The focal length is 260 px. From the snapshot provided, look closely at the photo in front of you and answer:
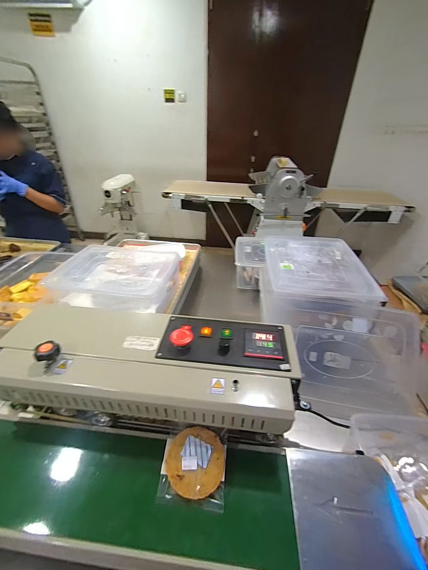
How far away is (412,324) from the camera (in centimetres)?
62.4

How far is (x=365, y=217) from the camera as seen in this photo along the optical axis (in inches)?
87.86

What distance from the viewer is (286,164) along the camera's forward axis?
7.060 feet

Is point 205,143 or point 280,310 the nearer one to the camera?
point 280,310

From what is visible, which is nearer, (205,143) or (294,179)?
(294,179)

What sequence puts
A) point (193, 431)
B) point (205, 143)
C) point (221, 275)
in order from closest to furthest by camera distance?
point (193, 431) → point (221, 275) → point (205, 143)

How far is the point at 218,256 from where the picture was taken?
56.75 inches

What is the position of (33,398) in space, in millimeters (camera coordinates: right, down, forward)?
(-298, 187, 421)

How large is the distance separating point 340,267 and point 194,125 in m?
2.334

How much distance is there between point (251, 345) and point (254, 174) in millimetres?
2183

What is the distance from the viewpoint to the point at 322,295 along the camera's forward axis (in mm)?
675

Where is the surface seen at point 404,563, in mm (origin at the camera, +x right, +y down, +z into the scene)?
(244, 357, 327)

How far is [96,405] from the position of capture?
0.412 m

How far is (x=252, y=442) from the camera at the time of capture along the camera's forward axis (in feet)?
1.453

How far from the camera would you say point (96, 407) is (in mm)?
412

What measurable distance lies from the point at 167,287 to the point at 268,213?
145.1 cm

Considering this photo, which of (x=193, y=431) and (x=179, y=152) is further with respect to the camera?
(x=179, y=152)

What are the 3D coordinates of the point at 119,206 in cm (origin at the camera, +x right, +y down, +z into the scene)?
(-91.0, -75.8, 246.9)

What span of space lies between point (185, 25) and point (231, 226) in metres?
1.677

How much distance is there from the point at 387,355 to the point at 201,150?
8.247ft

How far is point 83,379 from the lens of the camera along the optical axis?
0.418m

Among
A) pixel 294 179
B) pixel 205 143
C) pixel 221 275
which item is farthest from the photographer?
pixel 205 143

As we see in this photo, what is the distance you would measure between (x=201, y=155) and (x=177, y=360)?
8.409 ft
